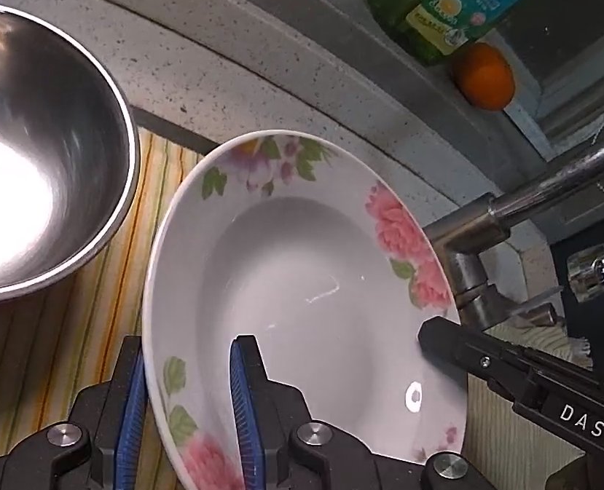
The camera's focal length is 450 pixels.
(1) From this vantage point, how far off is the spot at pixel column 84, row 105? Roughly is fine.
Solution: 14 cm.
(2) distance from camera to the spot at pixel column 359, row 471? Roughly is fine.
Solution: 7 cm.
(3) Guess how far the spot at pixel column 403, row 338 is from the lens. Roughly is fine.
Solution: 22 cm.
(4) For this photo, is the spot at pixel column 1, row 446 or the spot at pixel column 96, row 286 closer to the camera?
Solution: The spot at pixel column 1, row 446.
